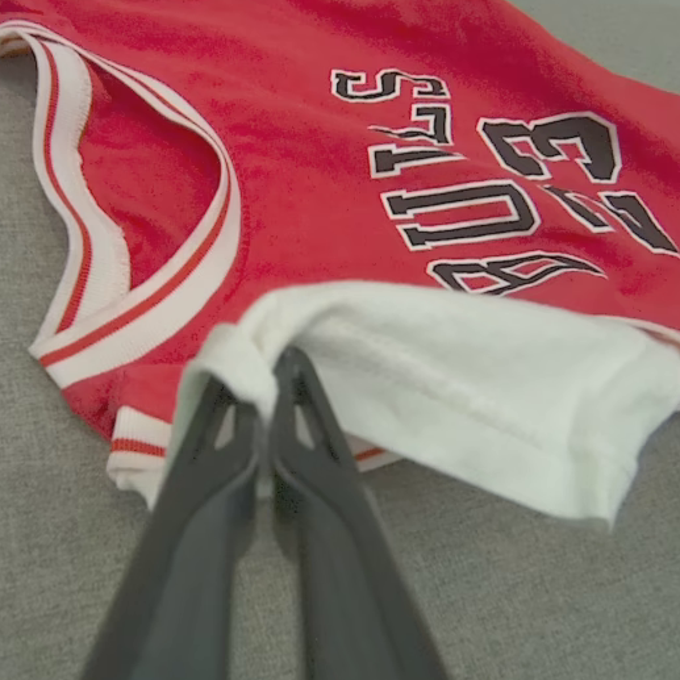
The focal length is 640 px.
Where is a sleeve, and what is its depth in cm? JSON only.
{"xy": [484, 384], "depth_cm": 12.4}
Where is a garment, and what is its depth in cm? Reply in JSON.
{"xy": [326, 24], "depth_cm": 32.7}
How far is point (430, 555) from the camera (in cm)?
20.0
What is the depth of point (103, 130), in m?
0.240
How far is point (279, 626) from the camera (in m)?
0.175
